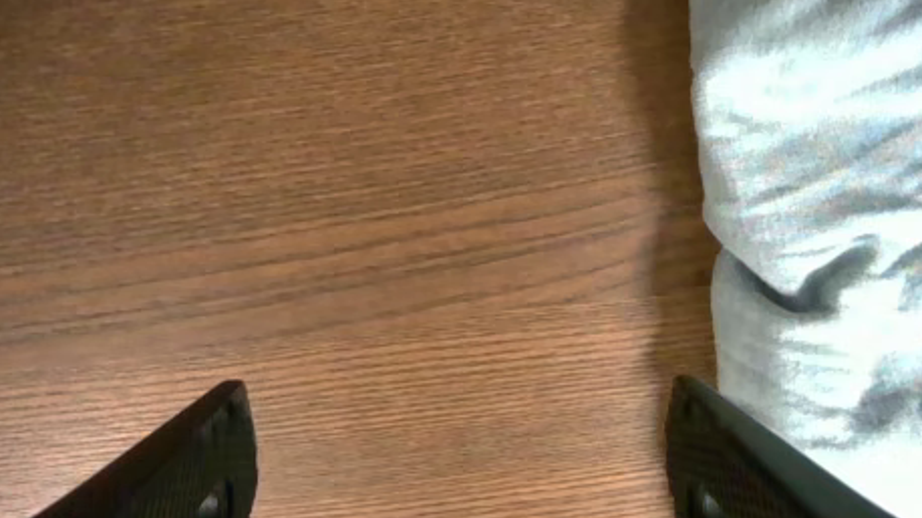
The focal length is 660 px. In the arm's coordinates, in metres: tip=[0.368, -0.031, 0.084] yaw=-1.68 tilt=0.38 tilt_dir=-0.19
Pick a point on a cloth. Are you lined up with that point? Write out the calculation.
Cloth: pixel (898, 49)
Spot straight below the gripper: (452, 275)
Gap right in the picture ≈ 0.120 m
Gap up in the picture ≈ 0.064 m
Picture right, in the arm's axes = (cos(yaw), sin(yaw)) = (cos(-1.68), sin(-1.68)) = (-0.109, -0.994)
Picture up, in the arm's axes = (-sin(yaw), cos(yaw)) = (0.994, -0.109)
Move = gap right × picture right + gap up × picture up = 0.120 × (-0.109, -0.994) + 0.064 × (0.994, -0.109) = (0.051, -0.126) m
New position = tip + move = (0.368, -0.031) + (0.051, -0.126) = (0.419, -0.157) m
Distance to move = √(0.051² + (-0.126)²) = 0.136 m
Lined up (within 0.02 m)? 0.136 ≥ 0.02, so no
